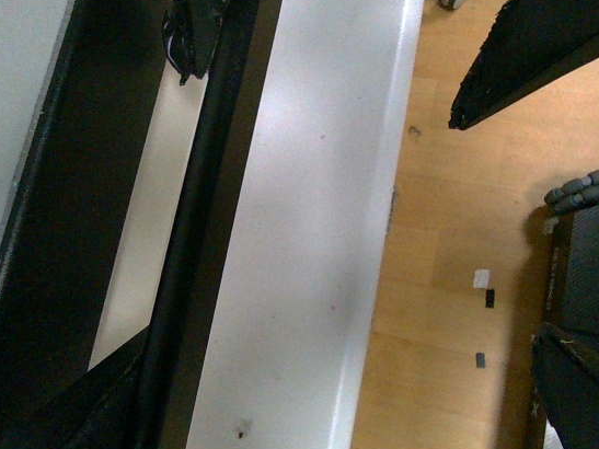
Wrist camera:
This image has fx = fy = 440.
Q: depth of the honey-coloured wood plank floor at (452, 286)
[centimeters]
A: 92 centimeters
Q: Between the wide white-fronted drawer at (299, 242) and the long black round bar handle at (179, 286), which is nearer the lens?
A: the long black round bar handle
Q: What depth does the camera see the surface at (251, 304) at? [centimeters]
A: 25 centimeters
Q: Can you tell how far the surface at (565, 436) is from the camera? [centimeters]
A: 9 centimeters
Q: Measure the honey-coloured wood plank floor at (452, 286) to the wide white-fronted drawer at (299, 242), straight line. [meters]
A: 0.76 meters
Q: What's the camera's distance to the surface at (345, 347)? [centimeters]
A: 23 centimeters
